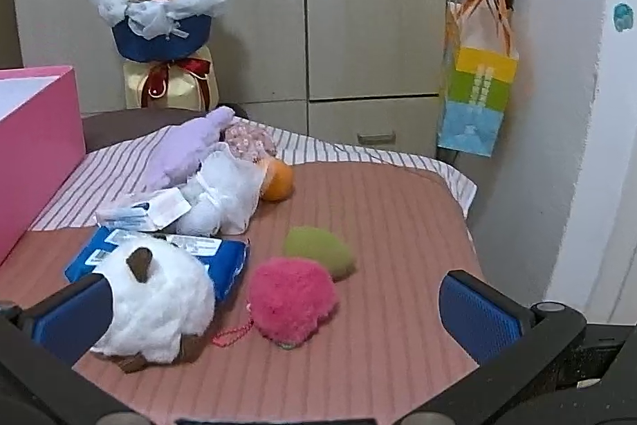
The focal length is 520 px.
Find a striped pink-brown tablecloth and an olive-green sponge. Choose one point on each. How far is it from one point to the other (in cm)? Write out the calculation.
Striped pink-brown tablecloth: pixel (371, 199), depth ~ 49.8 cm
Olive-green sponge: pixel (319, 252), depth ~ 36.0 cm
Gap across the image ~ 6.9 cm
Depth gap = 49.8 - 36.0 = 13.8 cm
Distance = sqrt(gap across the image**2 + depth gap**2) = sqrt(6.9**2 + 13.8**2) = 15.4 cm
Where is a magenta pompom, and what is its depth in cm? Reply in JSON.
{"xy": [292, 299], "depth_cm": 31.4}
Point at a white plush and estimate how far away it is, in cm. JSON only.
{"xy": [157, 306], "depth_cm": 27.9}
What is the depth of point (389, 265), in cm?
39.6
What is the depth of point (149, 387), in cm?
28.1
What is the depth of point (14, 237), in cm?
41.9
